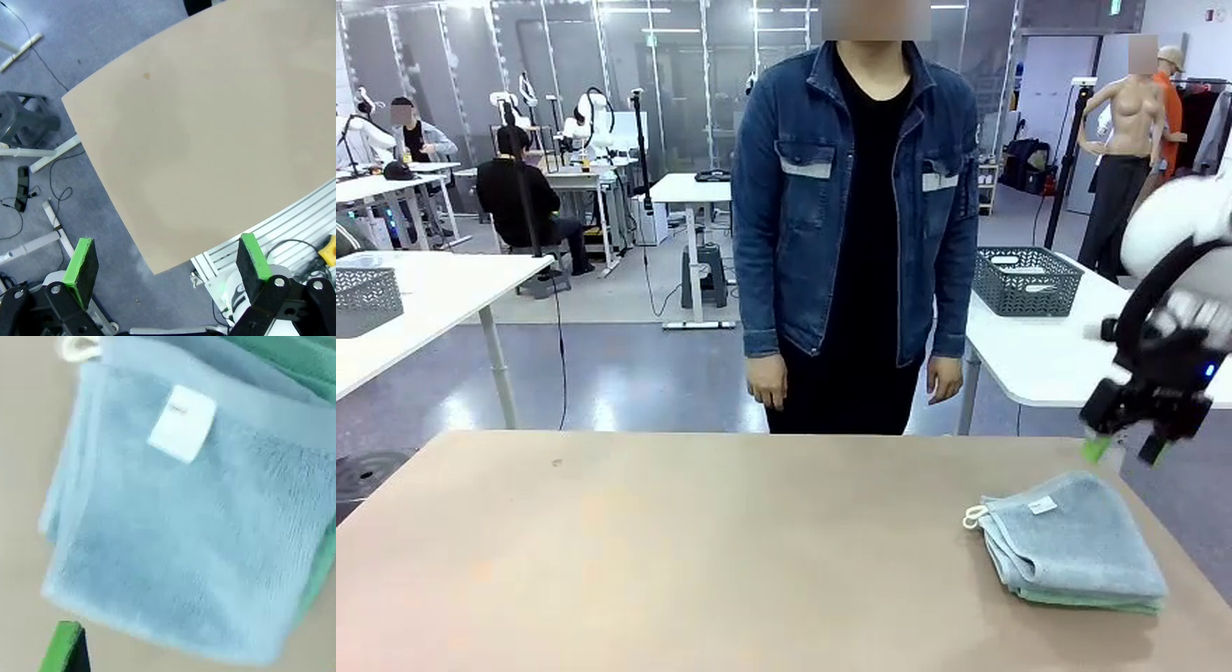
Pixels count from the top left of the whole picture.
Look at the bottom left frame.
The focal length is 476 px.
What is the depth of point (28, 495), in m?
0.347
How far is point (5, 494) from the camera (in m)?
0.352
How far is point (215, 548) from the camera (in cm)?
27.1
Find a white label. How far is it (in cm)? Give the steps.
Pixel: (183, 423)
Edges: (168, 455), (199, 392)
Size in pixels = √((199 − 168)² + (455 − 392)²) = 70 px
Real size ≈ 3.8 cm
Distance = focal length × real size / size in pixels = 476 × 3.8 / 70 = 25.8 cm
